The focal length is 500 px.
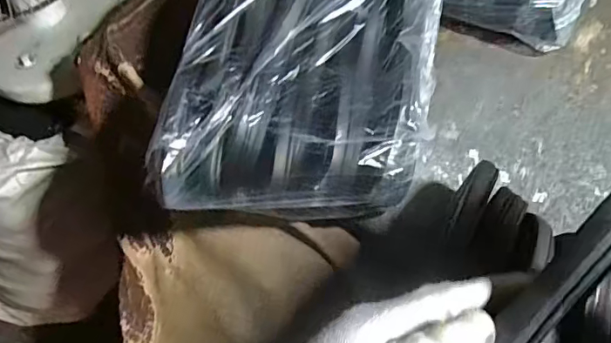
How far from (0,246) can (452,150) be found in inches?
26.71

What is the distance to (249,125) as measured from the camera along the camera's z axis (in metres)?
0.416

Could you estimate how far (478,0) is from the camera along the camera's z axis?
54.0cm

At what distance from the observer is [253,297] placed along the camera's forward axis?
0.456 meters

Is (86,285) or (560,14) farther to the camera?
(86,285)

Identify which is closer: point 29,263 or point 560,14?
point 560,14

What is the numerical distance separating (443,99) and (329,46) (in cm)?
15.2

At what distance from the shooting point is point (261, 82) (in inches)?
17.03

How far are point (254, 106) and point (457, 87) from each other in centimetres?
25.0

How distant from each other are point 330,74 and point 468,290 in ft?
0.862

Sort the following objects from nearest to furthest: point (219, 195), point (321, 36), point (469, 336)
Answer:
1. point (469, 336)
2. point (219, 195)
3. point (321, 36)

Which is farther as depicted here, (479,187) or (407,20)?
(407,20)

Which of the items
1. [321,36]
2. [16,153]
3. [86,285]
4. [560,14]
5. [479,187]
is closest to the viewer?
[479,187]

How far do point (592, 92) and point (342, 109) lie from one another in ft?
1.009

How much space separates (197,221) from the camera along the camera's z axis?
54.6 cm

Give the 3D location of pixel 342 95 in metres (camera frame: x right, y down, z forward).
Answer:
(0.033, -0.065, 0.426)

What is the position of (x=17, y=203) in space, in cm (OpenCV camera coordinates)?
(-41.3, 4.7, 72.7)

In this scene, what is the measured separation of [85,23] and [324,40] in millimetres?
521

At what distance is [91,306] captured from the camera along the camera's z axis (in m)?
1.030

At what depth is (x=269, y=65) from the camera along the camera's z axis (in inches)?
17.41

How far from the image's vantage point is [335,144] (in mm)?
404

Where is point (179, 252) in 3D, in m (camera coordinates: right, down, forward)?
(-0.139, 0.090, 0.553)

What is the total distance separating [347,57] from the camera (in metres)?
0.459
